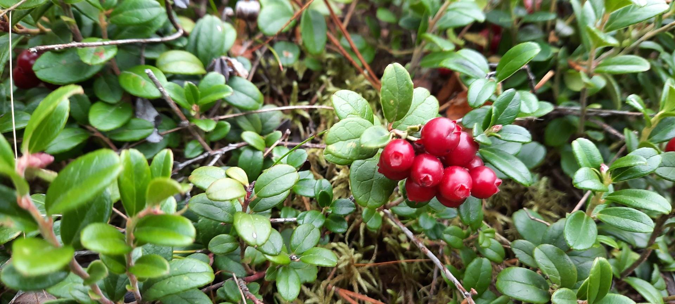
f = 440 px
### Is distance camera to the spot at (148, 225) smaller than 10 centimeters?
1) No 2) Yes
2) Yes

